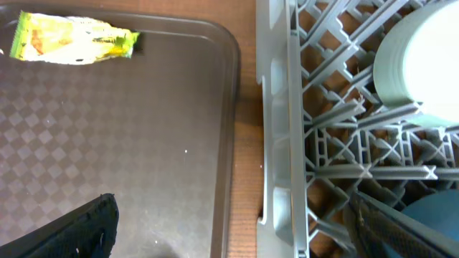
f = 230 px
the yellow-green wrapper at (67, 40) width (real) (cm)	5.3
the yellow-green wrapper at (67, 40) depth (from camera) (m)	0.259
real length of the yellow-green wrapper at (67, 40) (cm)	12.7
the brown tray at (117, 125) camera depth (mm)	260
